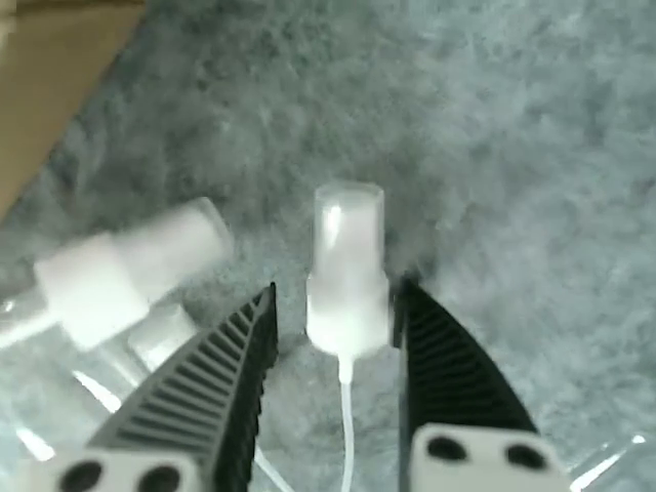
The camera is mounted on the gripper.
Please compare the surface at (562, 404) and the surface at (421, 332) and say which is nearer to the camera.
surface at (421, 332)
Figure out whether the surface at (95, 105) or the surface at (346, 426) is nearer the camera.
surface at (95, 105)
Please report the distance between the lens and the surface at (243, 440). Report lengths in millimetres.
92
